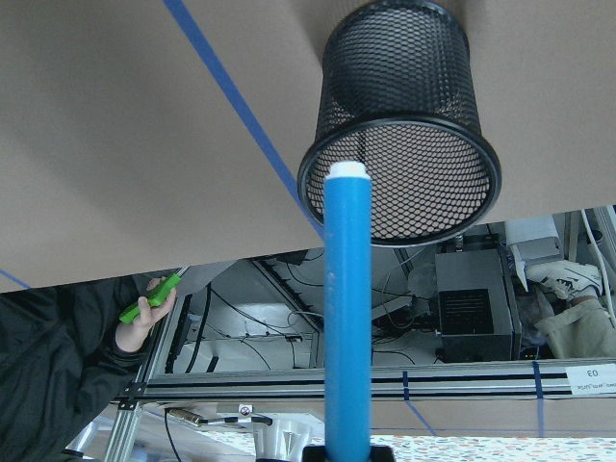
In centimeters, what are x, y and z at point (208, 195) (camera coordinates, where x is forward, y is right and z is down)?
(38.8, -8.7, -2.9)

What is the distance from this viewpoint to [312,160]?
0.206 m

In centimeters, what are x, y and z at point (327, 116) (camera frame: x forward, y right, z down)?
(21.3, 0.9, -5.4)

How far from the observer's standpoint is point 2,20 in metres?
0.266

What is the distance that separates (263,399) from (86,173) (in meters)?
0.638

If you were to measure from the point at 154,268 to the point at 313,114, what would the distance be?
12.07 inches

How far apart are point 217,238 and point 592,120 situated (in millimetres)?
325

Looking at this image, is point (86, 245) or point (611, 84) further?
point (86, 245)

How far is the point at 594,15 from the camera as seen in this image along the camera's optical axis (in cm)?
22.5

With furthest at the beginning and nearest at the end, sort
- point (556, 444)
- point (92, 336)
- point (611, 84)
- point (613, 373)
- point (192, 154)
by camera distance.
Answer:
1. point (92, 336)
2. point (556, 444)
3. point (613, 373)
4. point (192, 154)
5. point (611, 84)

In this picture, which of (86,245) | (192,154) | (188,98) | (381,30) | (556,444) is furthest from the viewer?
(556,444)

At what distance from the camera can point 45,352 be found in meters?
0.856

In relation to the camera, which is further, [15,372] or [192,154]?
[15,372]

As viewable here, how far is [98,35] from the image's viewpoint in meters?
0.267

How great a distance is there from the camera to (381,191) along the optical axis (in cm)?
24.9

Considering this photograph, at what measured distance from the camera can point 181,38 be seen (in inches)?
10.36

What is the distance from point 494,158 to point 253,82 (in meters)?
0.161

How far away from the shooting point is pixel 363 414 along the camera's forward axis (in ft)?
0.422

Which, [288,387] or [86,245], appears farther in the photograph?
[288,387]

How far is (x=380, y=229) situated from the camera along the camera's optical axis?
0.246 m

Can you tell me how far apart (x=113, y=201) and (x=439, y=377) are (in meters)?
0.613

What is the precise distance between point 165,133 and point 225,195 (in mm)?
78

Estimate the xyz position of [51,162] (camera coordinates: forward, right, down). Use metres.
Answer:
(0.373, -0.216, -0.057)
